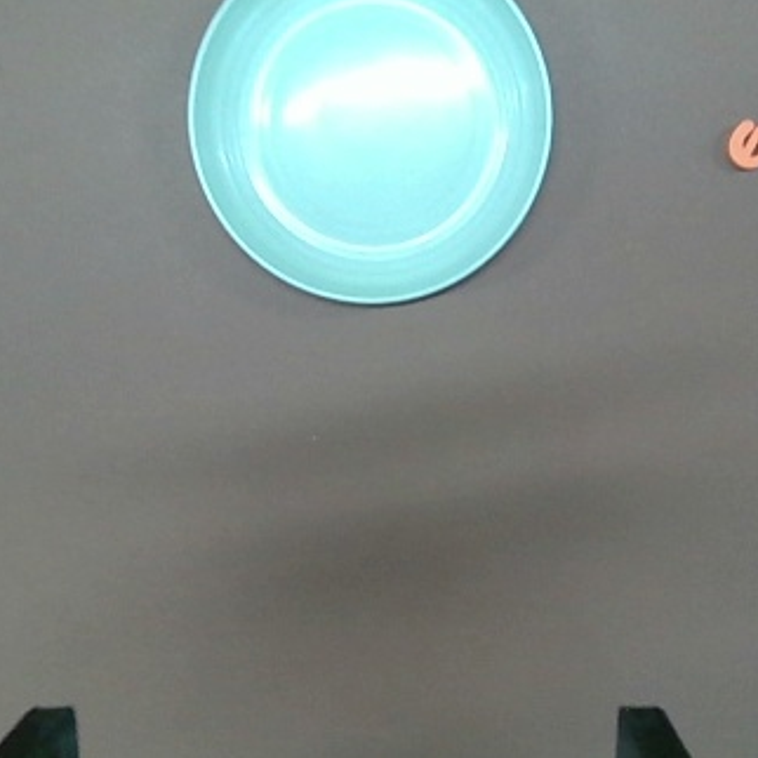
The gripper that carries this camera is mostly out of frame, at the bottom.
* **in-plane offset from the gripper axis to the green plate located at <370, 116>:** left 1.1 cm; up 18.0 cm
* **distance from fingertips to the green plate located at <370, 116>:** 40.6 cm
